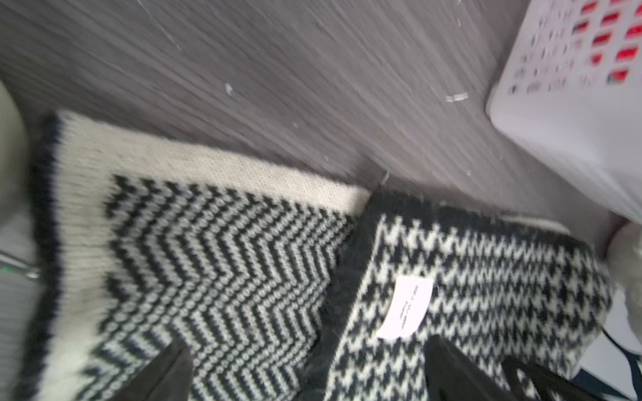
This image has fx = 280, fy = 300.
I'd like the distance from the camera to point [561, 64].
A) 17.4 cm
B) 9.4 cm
A
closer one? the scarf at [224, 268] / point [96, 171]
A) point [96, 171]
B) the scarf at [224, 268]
A
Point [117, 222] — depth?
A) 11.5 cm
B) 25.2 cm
A
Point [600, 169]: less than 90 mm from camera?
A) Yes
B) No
B
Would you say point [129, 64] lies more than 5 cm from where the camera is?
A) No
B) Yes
B
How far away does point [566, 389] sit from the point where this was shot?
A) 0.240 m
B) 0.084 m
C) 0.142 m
A
